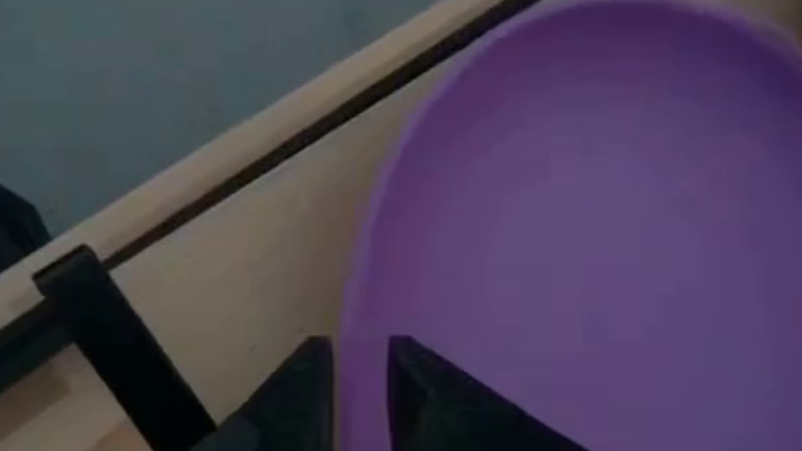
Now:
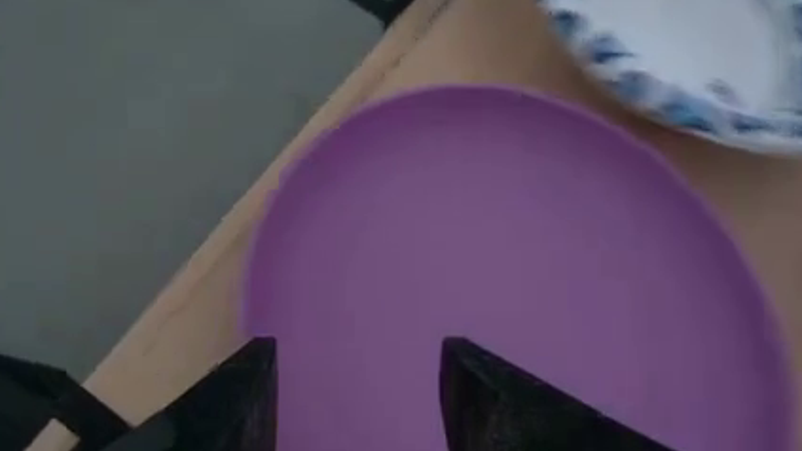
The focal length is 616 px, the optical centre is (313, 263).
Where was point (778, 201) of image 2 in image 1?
out of view
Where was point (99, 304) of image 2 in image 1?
[90, 146]
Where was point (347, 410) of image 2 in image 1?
hidden
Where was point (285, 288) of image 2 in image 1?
[422, 219]
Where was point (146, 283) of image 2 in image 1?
[146, 141]
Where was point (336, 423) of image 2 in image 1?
hidden
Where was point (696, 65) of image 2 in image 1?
out of view
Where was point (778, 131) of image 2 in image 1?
out of view
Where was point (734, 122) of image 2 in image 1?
out of view
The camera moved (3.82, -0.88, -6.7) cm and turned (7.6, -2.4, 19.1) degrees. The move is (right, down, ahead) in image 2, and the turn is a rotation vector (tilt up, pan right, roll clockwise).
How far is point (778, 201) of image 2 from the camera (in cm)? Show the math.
Same point in image 1: out of view, so can't triangulate
Depth ≈ 27.9 cm
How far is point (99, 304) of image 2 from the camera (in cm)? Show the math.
Same point in image 1: (90, 146)
Lens distortion: small
Corrected for the turn = (90, 146) rotated by (-7.6, 2.4, -19.1) degrees = (108, 302)
Shift in x = 108 − 99 = 9 px, too small to triangulate
Depth ≈ 112.3 cm
